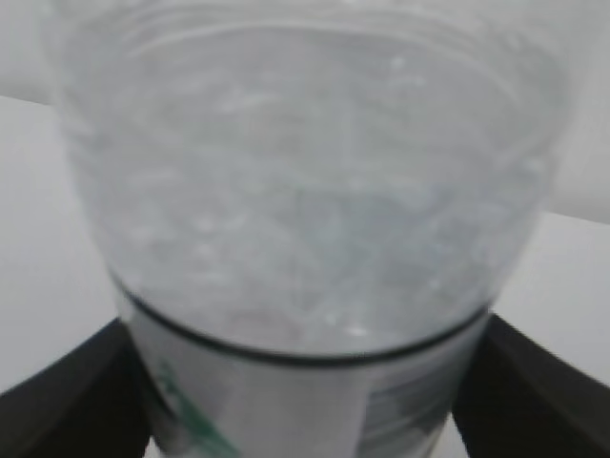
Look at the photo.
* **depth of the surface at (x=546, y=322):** 21.7 cm
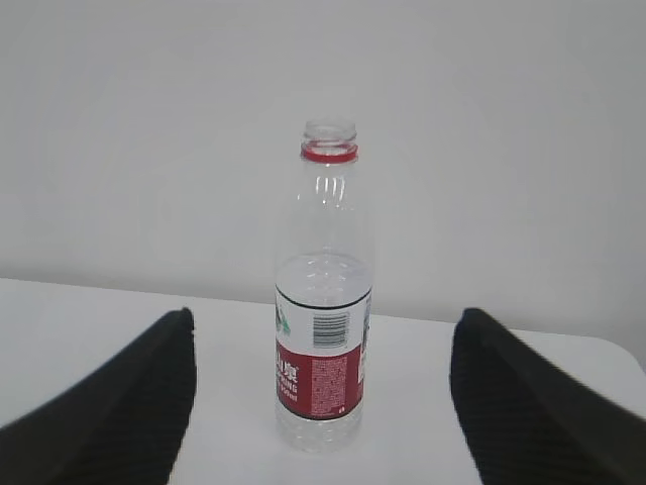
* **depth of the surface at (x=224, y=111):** 44.9 cm
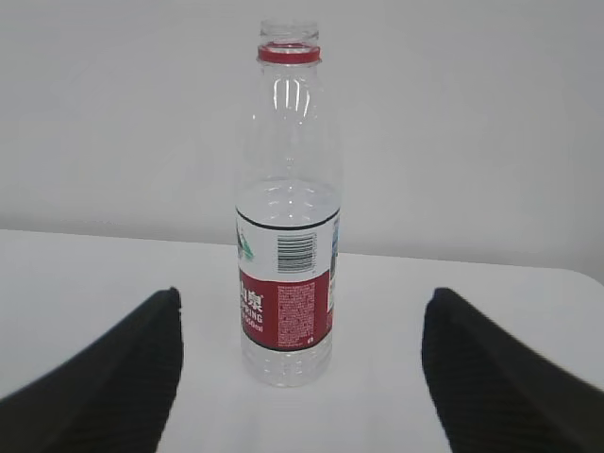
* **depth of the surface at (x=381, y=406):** 29.9 cm
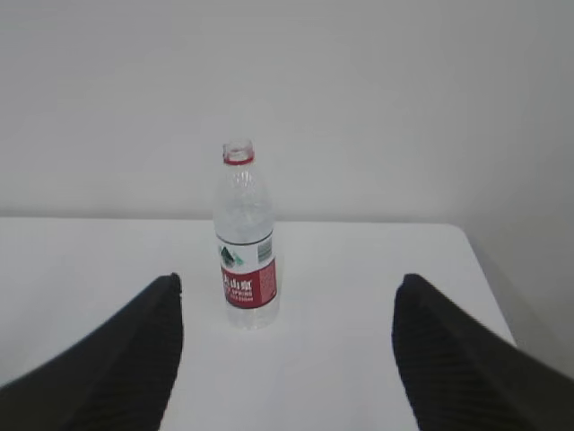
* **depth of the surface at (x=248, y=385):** 45.7 cm
